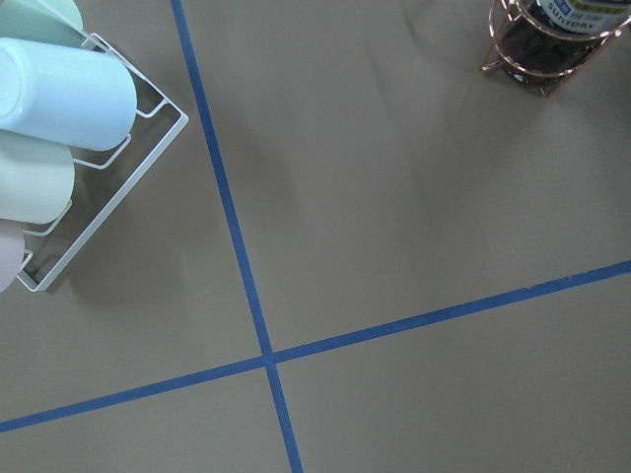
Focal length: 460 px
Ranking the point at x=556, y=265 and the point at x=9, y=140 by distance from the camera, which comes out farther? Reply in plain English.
The point at x=556, y=265, I'd say.
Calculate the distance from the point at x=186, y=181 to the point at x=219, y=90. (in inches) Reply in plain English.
Best guess: 3.7 in.
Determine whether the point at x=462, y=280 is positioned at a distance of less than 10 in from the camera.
nope
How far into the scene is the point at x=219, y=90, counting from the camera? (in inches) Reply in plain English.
That's 17.3 in.
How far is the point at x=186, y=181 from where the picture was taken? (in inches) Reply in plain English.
Looks like 17.3 in.
